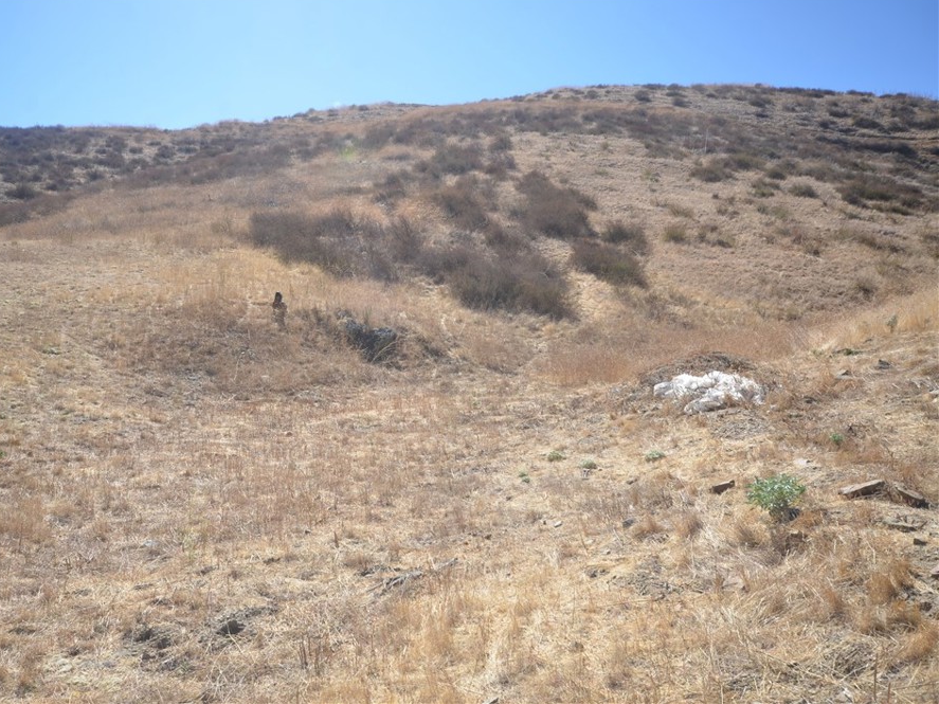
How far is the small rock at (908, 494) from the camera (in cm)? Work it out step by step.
Opposite edges: (888, 489), (929, 506)
Actual size ≈ 42.0 cm
Apparent size = √((929 − 888)² + (506 − 489)²) = 44 px
Focal length ≈ 620 px
Depth = focal length × actual size / apparent size = 620 × 42.0 / 44 = 591.8 cm
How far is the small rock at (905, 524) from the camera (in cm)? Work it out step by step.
Opposite edges: (883, 517), (922, 528)
Actual size ≈ 35.8 cm
Apparent size = √((922 − 883)² + (528 − 517)²) = 41 px
Depth = focal length × actual size / apparent size = 620 × 35.8 / 41 = 541.4 cm
